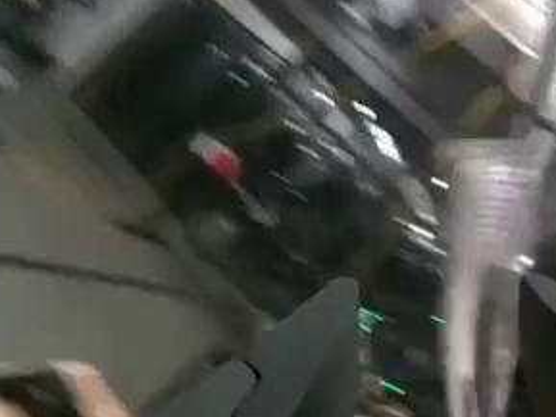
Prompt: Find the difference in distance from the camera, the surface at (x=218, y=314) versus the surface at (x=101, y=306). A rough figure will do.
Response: about 1.4 m

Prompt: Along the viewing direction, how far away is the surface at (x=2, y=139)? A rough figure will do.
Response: about 4.4 m

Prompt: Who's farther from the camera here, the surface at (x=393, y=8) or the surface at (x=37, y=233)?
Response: the surface at (x=393, y=8)

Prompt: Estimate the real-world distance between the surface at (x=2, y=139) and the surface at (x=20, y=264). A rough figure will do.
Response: about 1.5 m

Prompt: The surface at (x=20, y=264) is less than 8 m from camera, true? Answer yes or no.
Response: yes

